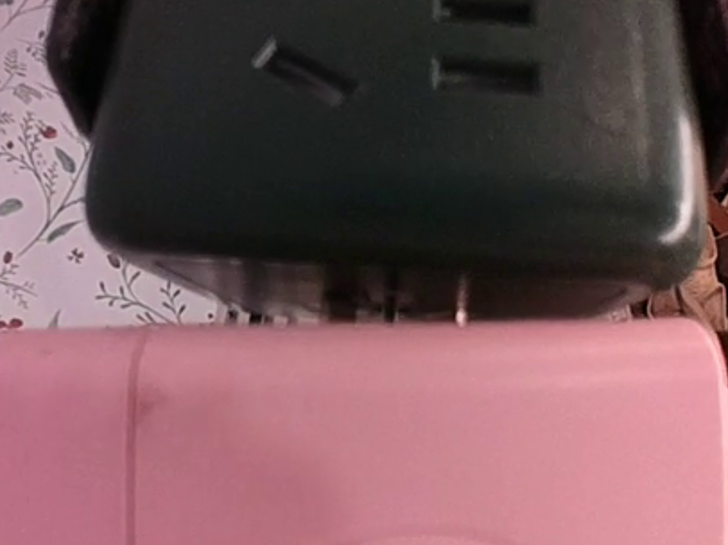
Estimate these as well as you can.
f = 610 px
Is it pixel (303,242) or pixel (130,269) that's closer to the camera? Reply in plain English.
Comparing pixel (303,242) with pixel (130,269), the nearer to the camera is pixel (303,242).
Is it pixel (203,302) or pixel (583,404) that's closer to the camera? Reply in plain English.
Comparing pixel (203,302) with pixel (583,404), the nearer to the camera is pixel (583,404).
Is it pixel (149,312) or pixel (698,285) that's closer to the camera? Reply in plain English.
Comparing pixel (149,312) with pixel (698,285), the nearer to the camera is pixel (149,312).
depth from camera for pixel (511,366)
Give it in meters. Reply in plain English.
The camera is separated from pixel (511,366) by 0.041 m.
